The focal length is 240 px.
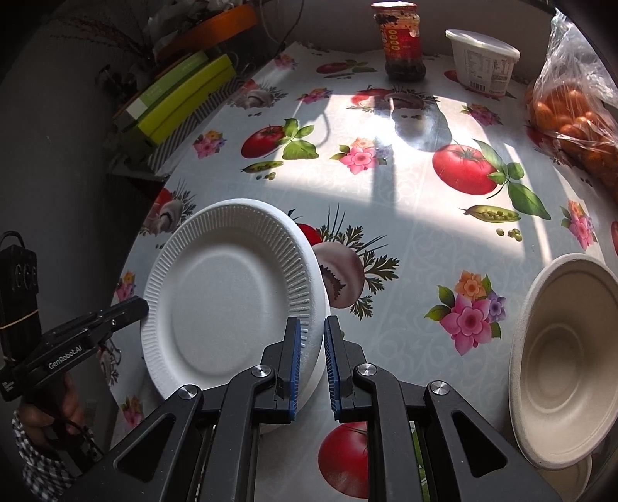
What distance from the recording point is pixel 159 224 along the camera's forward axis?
0.948 feet

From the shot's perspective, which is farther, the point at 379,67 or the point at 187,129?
the point at 187,129

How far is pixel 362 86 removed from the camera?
284 mm

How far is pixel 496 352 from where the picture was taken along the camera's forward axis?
113 millimetres

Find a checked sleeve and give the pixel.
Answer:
(38, 468)

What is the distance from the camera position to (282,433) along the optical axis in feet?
0.45

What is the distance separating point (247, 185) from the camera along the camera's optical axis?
0.832 feet

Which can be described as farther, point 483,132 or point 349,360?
point 483,132

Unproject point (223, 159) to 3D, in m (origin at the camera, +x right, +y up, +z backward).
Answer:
(-0.121, 0.145, -0.299)

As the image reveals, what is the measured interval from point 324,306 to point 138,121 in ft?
1.65

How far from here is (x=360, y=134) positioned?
0.23 meters

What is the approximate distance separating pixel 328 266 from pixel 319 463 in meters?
0.15

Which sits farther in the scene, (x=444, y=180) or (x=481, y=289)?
(x=444, y=180)

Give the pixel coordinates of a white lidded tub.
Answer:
[483, 62]

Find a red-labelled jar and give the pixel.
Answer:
(402, 43)

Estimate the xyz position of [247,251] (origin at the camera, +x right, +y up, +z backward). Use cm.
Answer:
(-4.4, 0.8, -16.6)

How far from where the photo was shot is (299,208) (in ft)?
0.70

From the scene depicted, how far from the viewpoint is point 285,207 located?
0.22 meters

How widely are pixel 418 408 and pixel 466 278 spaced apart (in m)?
0.12

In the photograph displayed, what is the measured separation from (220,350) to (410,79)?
41.4 cm
